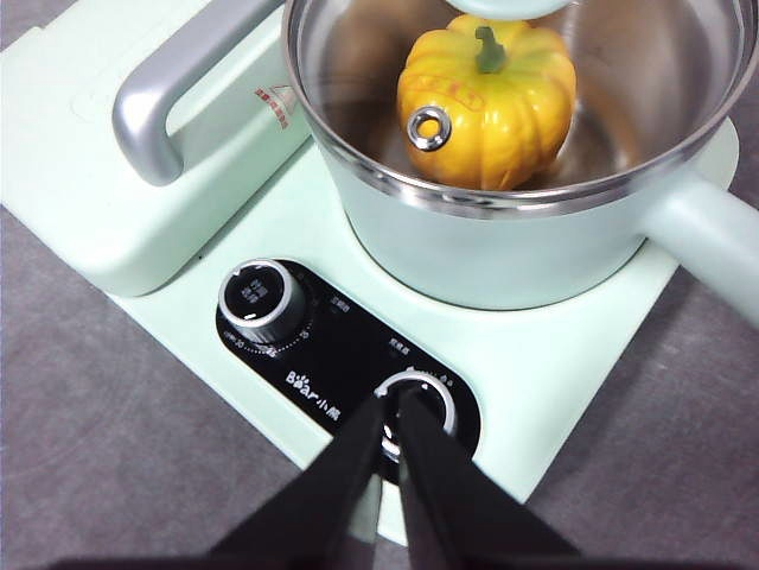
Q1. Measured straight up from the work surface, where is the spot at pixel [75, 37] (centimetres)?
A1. 9.1 centimeters

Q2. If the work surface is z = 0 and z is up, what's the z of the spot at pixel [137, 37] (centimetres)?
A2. 9.1 centimeters

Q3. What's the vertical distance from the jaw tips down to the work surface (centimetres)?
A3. 15.5 centimeters

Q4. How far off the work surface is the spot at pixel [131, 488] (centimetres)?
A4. 0.0 centimeters

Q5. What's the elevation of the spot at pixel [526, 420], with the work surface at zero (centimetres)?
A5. 5.6 centimeters

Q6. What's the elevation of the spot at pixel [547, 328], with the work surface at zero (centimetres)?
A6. 5.6 centimeters

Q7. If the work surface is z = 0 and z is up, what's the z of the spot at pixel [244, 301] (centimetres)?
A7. 7.8 centimeters

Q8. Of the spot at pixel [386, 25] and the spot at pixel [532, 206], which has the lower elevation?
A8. the spot at pixel [386, 25]

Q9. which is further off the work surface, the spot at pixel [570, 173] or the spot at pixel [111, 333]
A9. the spot at pixel [570, 173]

